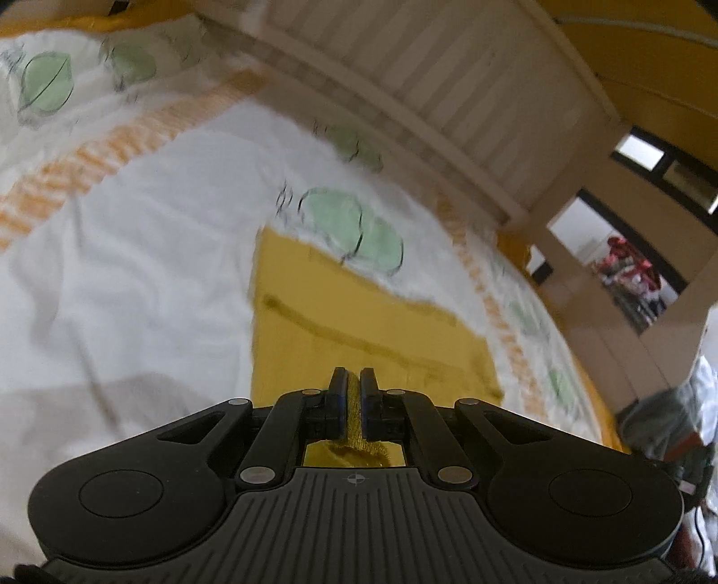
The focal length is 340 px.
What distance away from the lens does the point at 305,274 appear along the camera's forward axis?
414mm

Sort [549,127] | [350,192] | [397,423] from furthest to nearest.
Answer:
[549,127] > [350,192] > [397,423]

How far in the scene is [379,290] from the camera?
0.495 m

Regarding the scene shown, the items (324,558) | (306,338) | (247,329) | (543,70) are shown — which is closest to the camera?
(324,558)

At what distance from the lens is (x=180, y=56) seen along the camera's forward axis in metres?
0.588

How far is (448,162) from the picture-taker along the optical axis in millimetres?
1256

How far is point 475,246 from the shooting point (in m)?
1.034

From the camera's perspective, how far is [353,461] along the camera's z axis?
254 millimetres

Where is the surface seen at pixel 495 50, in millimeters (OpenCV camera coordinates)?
(544, -967, 938)

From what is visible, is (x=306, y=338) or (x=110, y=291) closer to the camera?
(x=110, y=291)

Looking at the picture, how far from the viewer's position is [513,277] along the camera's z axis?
40.78 inches

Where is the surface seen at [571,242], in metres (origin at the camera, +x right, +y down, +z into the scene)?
(1.186, -0.313, 1.525)

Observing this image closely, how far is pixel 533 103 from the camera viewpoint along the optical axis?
1.077 meters

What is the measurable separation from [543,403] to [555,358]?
260mm

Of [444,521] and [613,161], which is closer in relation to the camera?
[444,521]

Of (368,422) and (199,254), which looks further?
(199,254)

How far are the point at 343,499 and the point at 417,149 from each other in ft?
4.436

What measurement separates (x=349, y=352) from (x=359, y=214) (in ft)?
1.254

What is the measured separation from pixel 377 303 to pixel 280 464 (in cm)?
40.6

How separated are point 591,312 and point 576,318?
6.4cm

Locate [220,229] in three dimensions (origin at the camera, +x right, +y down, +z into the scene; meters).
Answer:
(-0.163, -0.085, 0.373)

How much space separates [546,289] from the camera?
1.186 meters

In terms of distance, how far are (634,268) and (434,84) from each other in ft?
4.281
